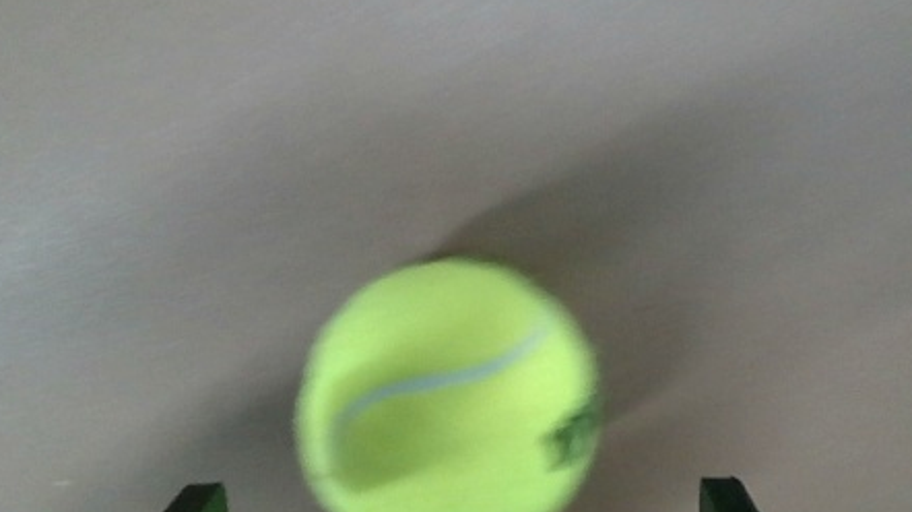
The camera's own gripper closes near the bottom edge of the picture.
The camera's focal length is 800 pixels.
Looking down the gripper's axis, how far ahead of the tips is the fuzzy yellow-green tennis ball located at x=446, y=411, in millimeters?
7 mm

